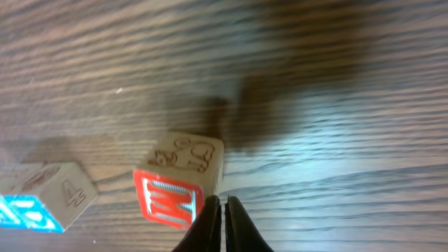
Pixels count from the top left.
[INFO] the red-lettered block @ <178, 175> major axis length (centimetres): 5
